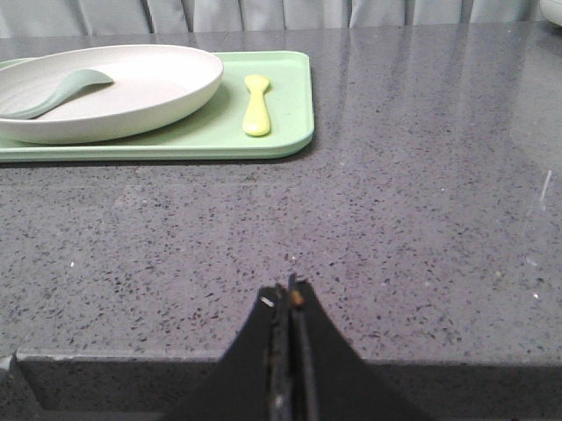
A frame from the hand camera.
Prompt: Compared with the point at (x=471, y=341), is the point at (x=59, y=282) closer to the camera? Return a boolean.
Response: false

Prompt: Tell me the distance between the camera and the point at (x=27, y=271). Round it.
Response: The point at (x=27, y=271) sits about 22 cm away.

Prompt: Estimate depth: the point at (x=169, y=178). Round it.
Response: Somewhere near 30 cm.

